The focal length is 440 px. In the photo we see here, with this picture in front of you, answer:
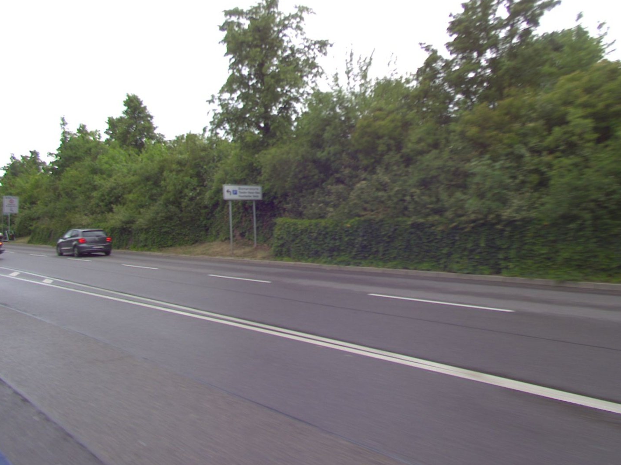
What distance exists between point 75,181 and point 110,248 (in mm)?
16169

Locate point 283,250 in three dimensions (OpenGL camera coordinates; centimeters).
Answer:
(-100, -65, -1648)

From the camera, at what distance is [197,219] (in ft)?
78.1

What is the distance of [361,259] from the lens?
13.9 metres

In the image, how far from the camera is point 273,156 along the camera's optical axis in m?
17.7

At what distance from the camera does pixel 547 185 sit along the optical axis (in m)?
11.4

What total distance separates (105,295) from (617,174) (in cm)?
1175

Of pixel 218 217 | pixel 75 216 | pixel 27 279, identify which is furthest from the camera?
pixel 75 216

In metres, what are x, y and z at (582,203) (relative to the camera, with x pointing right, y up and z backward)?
(6.21, 0.65, -9.82)

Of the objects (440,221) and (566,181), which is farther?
(440,221)

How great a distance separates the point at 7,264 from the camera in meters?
20.3

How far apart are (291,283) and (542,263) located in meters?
6.13

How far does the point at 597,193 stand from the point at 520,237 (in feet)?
6.41

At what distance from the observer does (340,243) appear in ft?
48.2

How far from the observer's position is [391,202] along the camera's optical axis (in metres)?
14.0

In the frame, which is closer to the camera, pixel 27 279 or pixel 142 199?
pixel 27 279

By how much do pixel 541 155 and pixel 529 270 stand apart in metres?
3.78

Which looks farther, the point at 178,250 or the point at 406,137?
the point at 178,250

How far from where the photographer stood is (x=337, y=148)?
16377 millimetres

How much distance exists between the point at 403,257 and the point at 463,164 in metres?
3.21

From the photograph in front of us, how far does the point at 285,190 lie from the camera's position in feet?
57.4

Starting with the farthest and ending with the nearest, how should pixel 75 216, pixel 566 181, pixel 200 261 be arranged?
pixel 75 216 → pixel 200 261 → pixel 566 181

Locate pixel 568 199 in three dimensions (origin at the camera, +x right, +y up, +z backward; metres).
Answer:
(5.85, 0.72, -9.73)
